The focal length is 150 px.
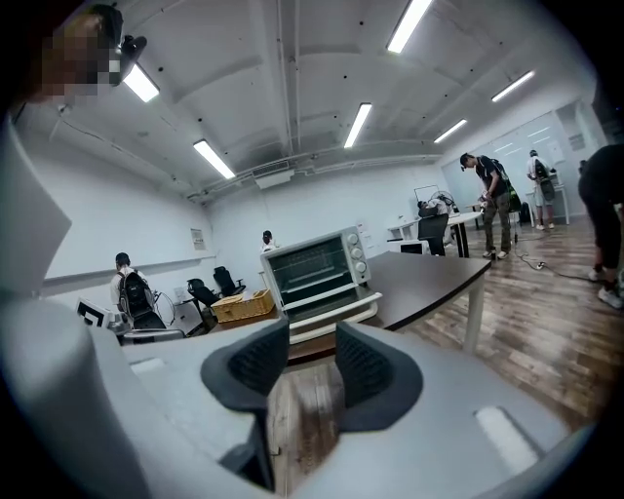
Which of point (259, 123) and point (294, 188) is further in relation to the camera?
point (294, 188)

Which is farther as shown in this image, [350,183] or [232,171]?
[350,183]

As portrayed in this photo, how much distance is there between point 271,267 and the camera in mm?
588

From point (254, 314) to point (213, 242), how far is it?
4226 mm

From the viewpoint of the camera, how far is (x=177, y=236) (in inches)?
98.28

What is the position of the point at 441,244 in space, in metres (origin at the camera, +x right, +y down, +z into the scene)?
(1.504, -0.065, 1.410)

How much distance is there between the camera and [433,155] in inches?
146.21

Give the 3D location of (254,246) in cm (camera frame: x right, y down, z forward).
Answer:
(-162.8, -10.0, 396.0)

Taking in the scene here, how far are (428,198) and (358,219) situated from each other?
8.669 feet

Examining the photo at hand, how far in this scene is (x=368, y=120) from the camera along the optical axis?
9.543ft

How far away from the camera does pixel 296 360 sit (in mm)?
311

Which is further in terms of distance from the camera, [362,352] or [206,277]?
[206,277]

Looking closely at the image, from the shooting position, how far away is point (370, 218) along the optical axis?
4103mm

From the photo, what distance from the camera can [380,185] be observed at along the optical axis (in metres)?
4.09

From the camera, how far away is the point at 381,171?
4.09 meters

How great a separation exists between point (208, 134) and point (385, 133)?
459.0 cm

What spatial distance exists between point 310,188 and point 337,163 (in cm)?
102.9

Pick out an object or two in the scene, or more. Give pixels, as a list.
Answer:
- oven [316, 268]
